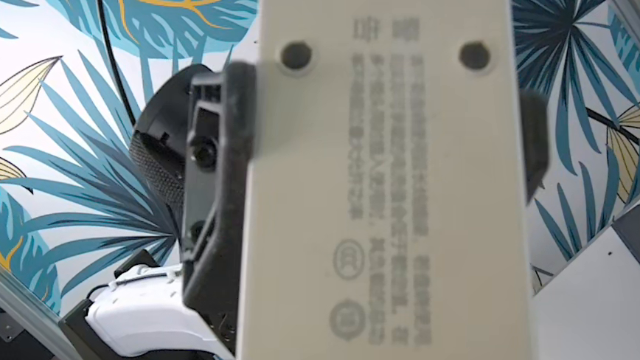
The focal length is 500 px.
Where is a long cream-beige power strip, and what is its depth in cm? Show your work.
Pixel: (350, 356)
Opposite edges: (244, 247), (525, 247)
Size in the image = 525 - 244 = 281 px
Physical size ≈ 4.6 cm
Distance from the camera = focal length × physical size / size in the image = 500 × 4.6 / 281 = 8.2 cm
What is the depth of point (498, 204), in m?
0.083
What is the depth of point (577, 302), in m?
0.731
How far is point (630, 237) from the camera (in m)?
0.669
